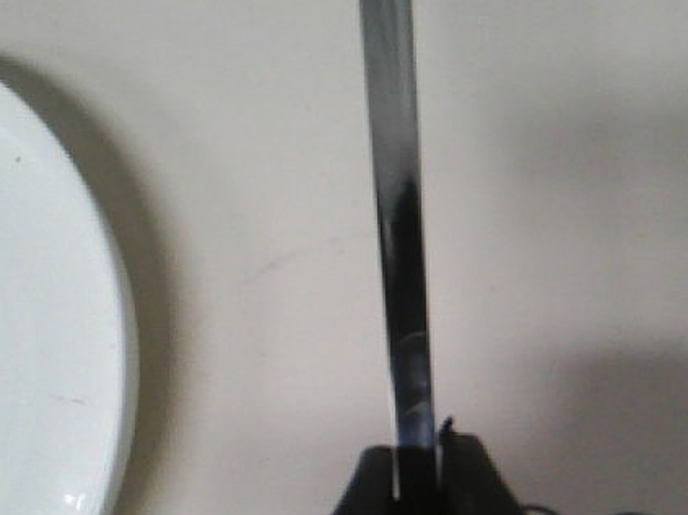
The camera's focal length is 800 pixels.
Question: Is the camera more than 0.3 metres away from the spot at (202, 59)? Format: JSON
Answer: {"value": false}

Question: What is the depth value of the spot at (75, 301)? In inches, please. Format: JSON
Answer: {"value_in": 7.9}

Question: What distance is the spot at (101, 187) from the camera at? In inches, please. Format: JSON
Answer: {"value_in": 8.4}

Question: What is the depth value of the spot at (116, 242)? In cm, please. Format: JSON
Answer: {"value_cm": 21.0}

